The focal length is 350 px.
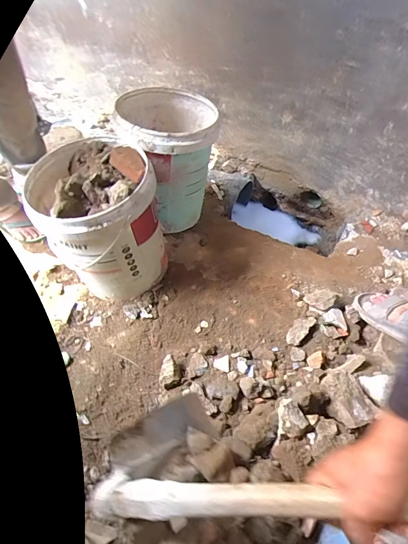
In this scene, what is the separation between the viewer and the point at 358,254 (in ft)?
3.68

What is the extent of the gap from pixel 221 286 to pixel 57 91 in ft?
4.36

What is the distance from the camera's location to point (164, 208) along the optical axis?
109.8cm

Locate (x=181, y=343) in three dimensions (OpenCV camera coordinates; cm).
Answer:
(-6.3, 19.9, 97.6)

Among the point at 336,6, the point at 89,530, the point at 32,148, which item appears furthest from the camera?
the point at 32,148

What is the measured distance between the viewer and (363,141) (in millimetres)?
1075

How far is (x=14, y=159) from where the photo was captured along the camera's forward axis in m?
1.17

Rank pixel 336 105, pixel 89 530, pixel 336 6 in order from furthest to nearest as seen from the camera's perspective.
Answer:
pixel 336 105, pixel 336 6, pixel 89 530

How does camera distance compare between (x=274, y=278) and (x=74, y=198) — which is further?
(x=274, y=278)

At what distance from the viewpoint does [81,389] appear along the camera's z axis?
0.91 meters

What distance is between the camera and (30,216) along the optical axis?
2.597ft

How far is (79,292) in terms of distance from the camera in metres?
1.07

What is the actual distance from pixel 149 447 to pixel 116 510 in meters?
0.12

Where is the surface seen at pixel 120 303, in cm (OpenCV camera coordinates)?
(-24.2, 9.1, 101.7)

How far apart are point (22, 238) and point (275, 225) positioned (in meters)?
0.94

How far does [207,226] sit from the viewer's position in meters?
1.23

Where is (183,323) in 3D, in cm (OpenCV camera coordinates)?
(-5.8, 14.5, 99.6)

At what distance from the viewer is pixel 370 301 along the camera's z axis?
3.103 feet

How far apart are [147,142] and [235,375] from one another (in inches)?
25.35

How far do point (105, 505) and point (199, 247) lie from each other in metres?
0.76

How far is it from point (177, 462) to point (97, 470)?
0.873 ft

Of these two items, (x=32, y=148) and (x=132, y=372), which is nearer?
(x=132, y=372)
